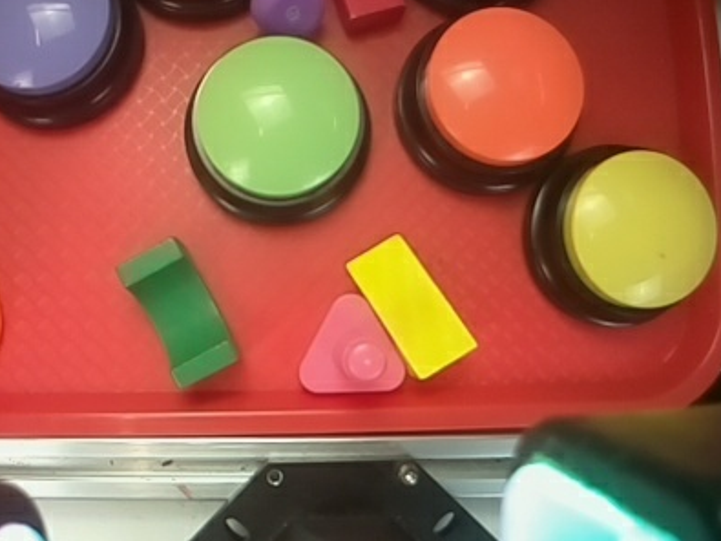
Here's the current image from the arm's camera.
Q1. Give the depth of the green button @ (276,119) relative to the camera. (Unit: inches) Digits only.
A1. 10.1

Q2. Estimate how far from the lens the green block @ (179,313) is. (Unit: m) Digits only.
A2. 0.254

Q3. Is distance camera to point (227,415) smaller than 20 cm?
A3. No

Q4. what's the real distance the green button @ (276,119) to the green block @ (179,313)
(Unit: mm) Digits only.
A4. 92

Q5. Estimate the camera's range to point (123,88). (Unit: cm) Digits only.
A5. 27.5

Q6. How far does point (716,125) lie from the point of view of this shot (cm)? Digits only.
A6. 31.3

